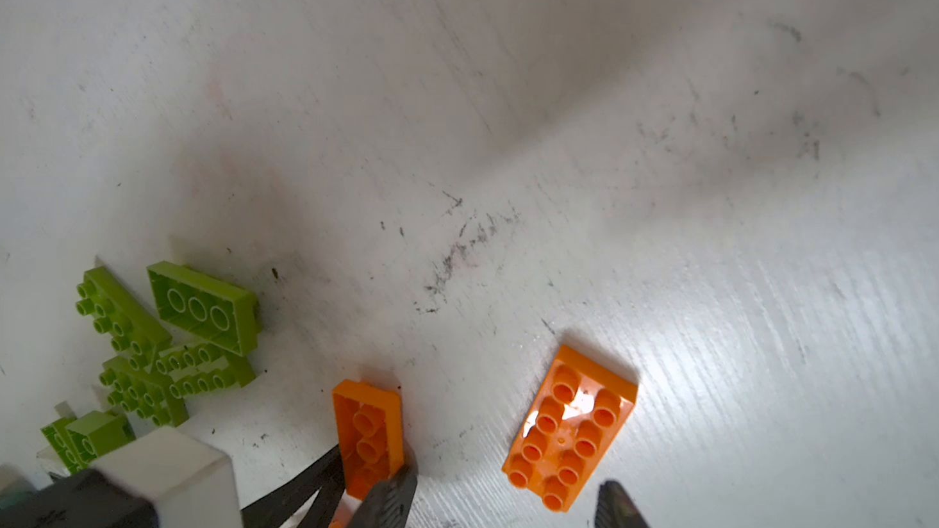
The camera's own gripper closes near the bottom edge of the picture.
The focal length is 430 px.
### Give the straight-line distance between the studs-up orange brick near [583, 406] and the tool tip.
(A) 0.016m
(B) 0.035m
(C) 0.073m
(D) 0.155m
C

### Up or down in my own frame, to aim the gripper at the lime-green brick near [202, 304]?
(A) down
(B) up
A

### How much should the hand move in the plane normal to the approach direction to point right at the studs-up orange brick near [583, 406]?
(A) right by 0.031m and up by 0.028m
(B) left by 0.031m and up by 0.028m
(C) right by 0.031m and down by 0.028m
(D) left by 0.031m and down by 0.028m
C

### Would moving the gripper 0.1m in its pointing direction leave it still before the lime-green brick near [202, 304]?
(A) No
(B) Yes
B

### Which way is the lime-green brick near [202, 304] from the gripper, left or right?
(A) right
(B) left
B

